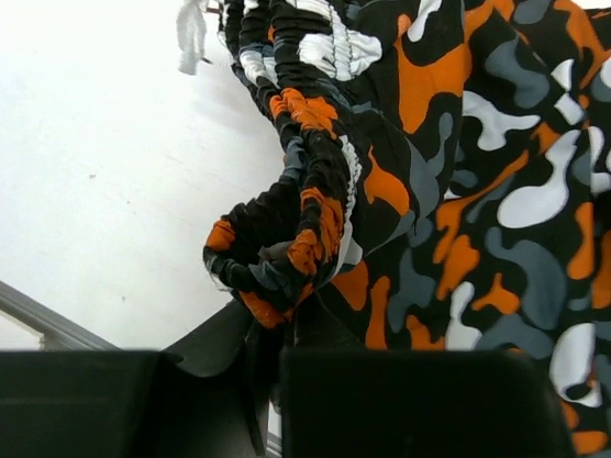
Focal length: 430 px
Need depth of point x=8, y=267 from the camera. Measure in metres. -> 0.37
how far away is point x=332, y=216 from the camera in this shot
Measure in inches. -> 5
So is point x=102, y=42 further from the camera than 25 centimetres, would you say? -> yes
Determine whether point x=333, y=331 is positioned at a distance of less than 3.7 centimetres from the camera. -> no
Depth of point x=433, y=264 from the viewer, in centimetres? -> 25
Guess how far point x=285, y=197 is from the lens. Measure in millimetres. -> 116
